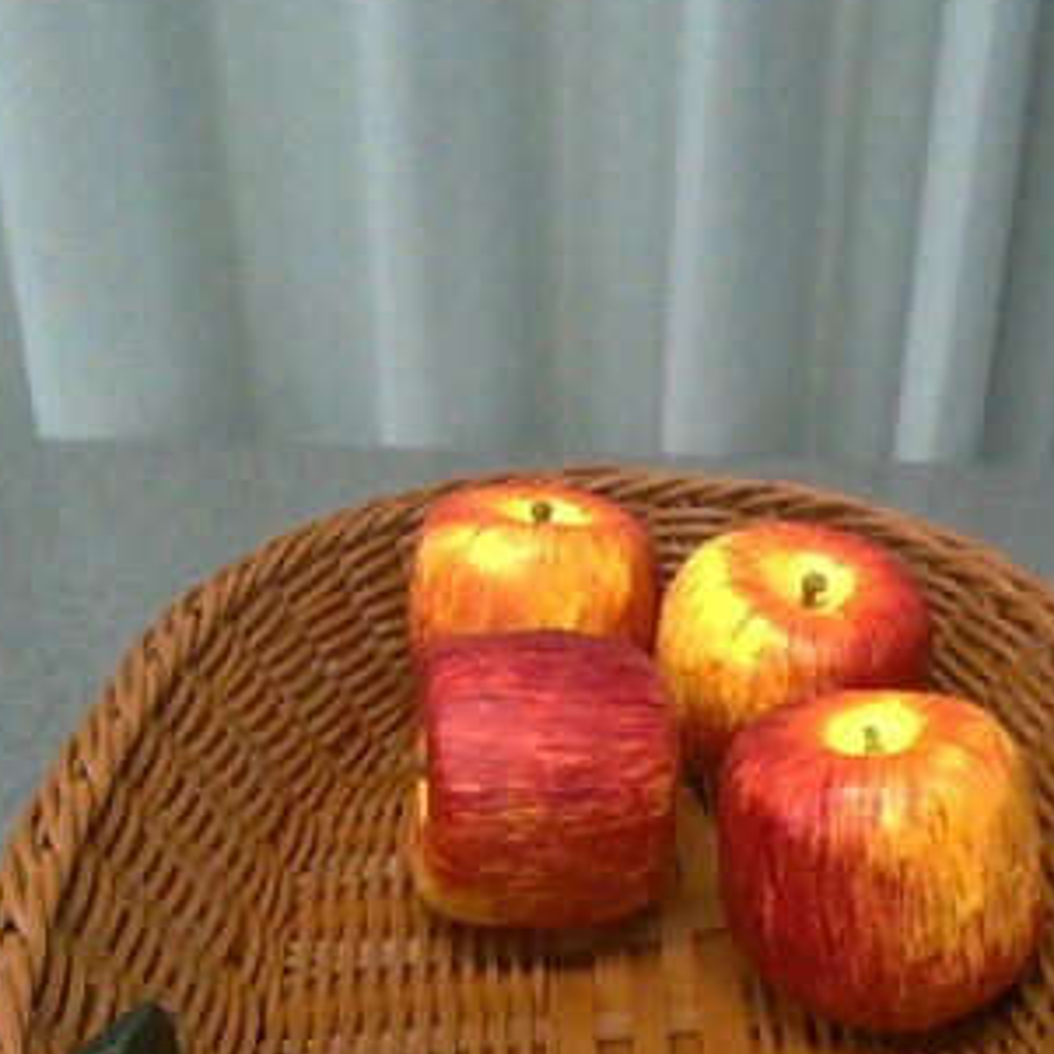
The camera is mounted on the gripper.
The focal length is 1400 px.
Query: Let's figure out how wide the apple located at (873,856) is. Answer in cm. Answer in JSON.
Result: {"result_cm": 6.3}
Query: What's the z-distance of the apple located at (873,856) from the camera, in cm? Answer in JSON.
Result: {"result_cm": 26.2}
